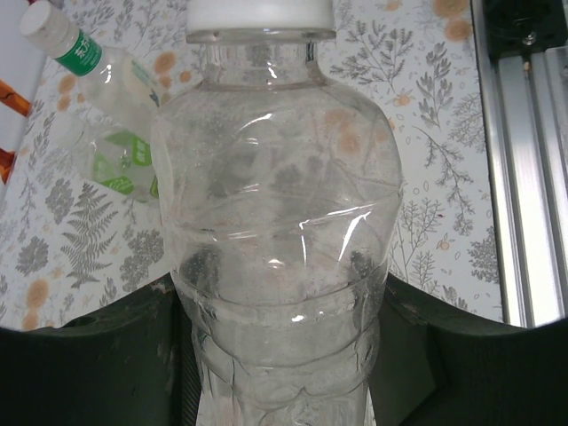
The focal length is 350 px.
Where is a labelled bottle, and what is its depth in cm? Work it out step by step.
Location: (111, 157)
Endpoints: (96, 181), (119, 126)
Size in the image = sqrt((119 - 96)**2 + (181 - 126)**2) = 60 px
Physical size ~ 6.5 cm
Distance = focal length * physical size / size in the image = 350 * 6.5 / 60 = 37.9 cm
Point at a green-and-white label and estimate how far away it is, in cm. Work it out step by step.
Location: (82, 59)
Endpoints: (69, 70), (93, 40)
Size in the image = sqrt((93 - 69)**2 + (70 - 40)**2) = 38 px
Physical size ~ 3.8 cm
Distance = focal length * physical size / size in the image = 350 * 3.8 / 38 = 35.0 cm
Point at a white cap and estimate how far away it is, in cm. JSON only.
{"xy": [44, 24], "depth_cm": 30.5}
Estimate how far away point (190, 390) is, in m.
0.113
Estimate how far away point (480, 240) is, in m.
0.330
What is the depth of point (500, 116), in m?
0.357
